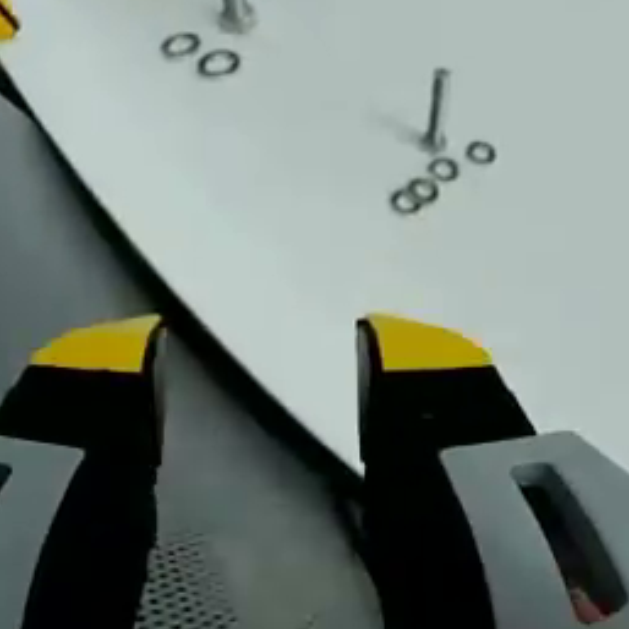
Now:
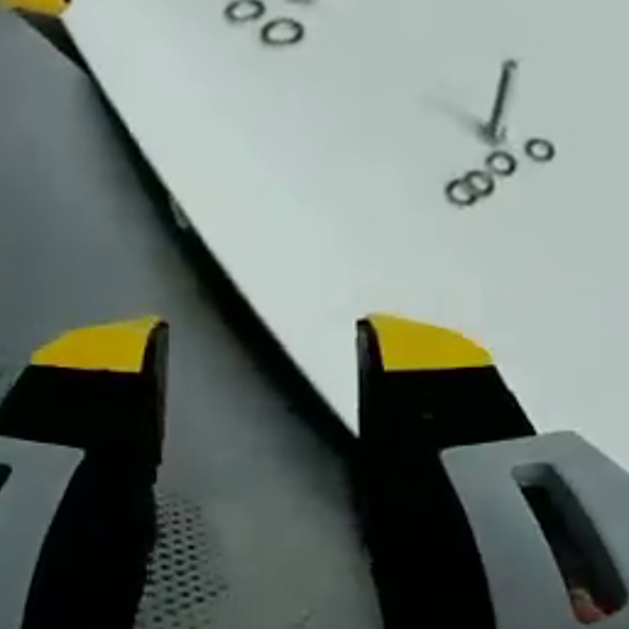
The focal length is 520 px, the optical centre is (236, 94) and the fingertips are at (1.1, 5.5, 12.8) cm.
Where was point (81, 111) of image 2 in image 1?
[31, 158]
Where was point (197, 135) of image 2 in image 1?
[142, 173]
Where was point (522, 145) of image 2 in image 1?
[463, 150]
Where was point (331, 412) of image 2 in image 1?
[312, 436]
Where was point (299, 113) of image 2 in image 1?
[240, 142]
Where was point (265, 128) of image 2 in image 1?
[208, 160]
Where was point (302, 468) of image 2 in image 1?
[290, 490]
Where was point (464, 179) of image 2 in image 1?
[407, 188]
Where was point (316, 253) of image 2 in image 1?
[270, 279]
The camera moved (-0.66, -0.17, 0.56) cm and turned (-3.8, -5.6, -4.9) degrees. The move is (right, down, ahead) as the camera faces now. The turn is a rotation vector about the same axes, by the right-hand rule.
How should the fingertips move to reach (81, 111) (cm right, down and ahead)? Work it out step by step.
In image 1: (31, 158)
Lens distortion: too large to triangulate
Depth: about 35.7 cm
Right of the camera: about -11.0 cm
Down from the camera: about 1.2 cm
From the fingertips = (right, down, depth) - fingertips = (-11.0, 1.2, 35.7) - (1.1, 5.5, 12.8) = (-12.1, -4.3, 22.9) cm
Would closing now pinch that exact spot? no
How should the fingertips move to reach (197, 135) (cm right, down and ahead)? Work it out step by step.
In image 1: (142, 173)
Lens distortion: small
Without the rotation = (142, 173) rotated by (3.8, 5.6, 4.9) degrees = (189, 131)
Shift in x = 189 - 197 = -8 px, too small to triangulate
Depth: about 34.4 cm
Right of the camera = (x - centre x) * depth / focal length = (197 - 236) * 34.4 / 520 = -2.6 cm
Down from the camera = (y - centre y) * depth / focal length = (135 - 94) * 34.4 / 520 = 2.7 cm
From the fingertips = (right, down, depth) - fingertips = (-2.6, 2.7, 34.4) - (1.1, 5.5, 12.8) = (-3.7, -2.8, 21.6) cm
Would closing now pinch that exact spot? no
